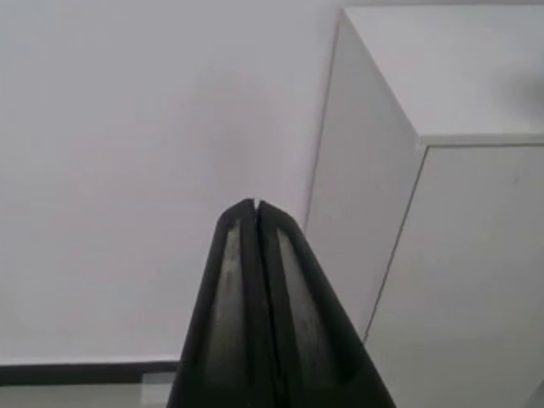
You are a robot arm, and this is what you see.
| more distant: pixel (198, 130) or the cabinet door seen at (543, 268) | Pixel (198, 130) |
